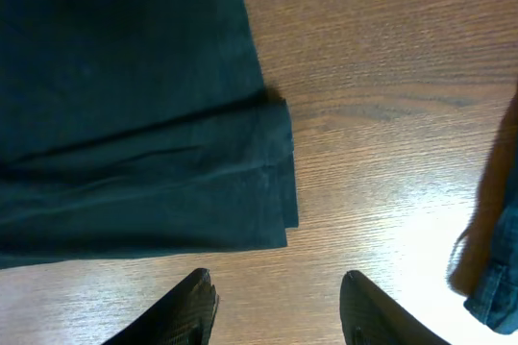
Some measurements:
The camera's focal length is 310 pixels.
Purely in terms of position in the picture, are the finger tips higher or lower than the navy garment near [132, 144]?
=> Lower
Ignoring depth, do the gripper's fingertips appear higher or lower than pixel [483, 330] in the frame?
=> Higher
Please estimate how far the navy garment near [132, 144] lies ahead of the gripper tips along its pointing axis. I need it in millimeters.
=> 148 millimeters
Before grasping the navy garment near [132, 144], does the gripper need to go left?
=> Yes
